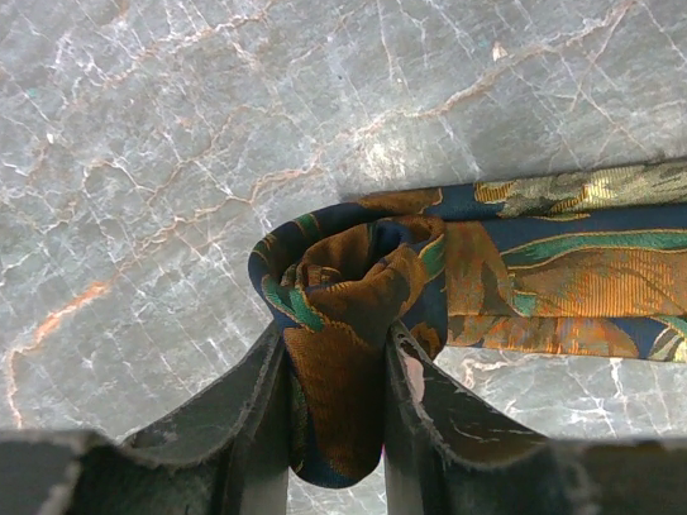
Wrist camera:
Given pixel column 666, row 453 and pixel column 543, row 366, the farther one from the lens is pixel column 543, row 366.
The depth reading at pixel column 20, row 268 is 24.3 centimetres.
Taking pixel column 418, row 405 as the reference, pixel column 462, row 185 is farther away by 8.9 centimetres.
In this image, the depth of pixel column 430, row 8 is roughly 16.7 centimetres.
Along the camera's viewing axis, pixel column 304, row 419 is 11.8 centimetres out.
